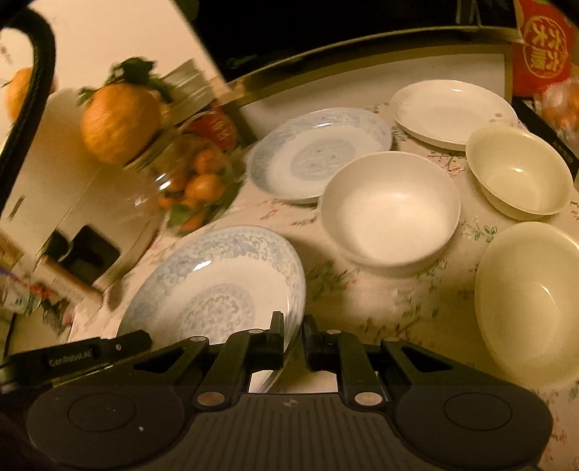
Prompt: checking depth order, the surface at (267, 358) or the surface at (306, 88) nearer the camera?
Response: surface at (267, 358)

Prompt: Which is nearer to the camera, would you say: the surface at (346, 231) or the surface at (226, 152)?
Response: surface at (346, 231)

Prompt: From where this photo was taken, how far away is the surface at (126, 254), in millimeters? Number only.
Response: 350

